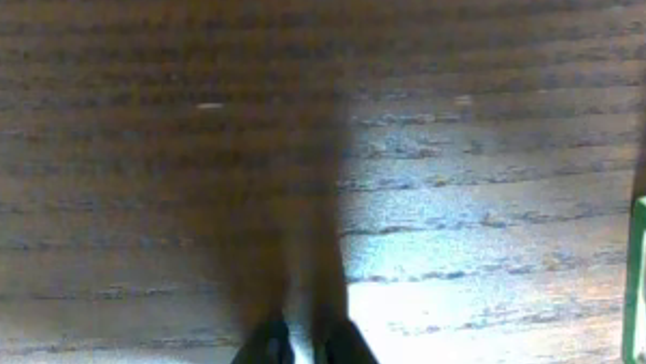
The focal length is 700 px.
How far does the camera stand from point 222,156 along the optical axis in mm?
85

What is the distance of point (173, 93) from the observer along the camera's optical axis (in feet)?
0.265

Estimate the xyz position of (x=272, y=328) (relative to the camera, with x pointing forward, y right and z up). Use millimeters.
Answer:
(91, -7, -18)

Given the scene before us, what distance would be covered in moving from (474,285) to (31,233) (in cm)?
5.9

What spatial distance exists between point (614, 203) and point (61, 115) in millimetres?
73

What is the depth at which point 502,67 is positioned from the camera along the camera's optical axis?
85 mm

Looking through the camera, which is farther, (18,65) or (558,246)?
(558,246)

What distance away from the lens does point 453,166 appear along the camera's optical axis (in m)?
0.090

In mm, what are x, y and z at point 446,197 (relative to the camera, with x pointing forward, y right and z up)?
(92, 16, -2)

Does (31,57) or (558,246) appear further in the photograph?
(558,246)

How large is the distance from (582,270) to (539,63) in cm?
3.2

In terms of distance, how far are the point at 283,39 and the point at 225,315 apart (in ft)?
0.127

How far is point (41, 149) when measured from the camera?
0.268ft

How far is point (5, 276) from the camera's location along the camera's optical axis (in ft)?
0.291

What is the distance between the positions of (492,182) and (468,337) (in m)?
0.025

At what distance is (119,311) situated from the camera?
0.306ft

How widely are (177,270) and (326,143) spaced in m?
0.026

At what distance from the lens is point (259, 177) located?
87 millimetres

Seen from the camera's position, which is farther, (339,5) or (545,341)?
(545,341)

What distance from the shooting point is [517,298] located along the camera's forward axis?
0.333 ft

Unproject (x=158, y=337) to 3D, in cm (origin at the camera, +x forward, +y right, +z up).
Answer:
(9.6, -2.2, -2.1)
